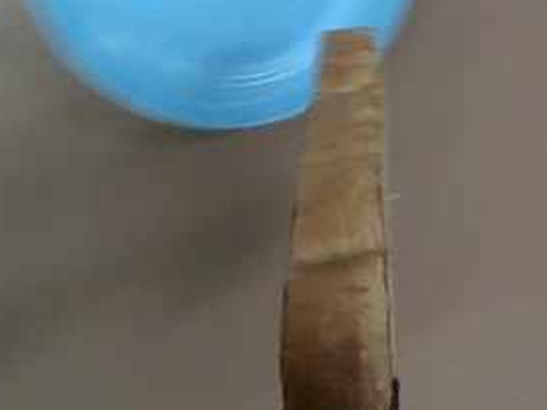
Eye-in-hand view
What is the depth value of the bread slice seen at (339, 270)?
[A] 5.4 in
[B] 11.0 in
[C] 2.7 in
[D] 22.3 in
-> [A] 5.4 in
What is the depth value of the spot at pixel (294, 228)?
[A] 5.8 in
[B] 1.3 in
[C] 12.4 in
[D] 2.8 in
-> [A] 5.8 in
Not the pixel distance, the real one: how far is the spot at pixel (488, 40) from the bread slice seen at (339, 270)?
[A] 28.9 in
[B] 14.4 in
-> [B] 14.4 in
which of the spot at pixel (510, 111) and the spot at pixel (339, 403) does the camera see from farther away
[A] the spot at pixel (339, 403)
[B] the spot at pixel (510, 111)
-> [B] the spot at pixel (510, 111)
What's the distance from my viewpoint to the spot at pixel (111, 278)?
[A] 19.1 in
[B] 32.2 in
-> [A] 19.1 in
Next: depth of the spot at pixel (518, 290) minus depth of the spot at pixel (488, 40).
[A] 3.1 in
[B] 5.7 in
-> [A] 3.1 in
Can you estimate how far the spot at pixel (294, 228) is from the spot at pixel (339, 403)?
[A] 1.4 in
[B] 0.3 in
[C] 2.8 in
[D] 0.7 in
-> [A] 1.4 in
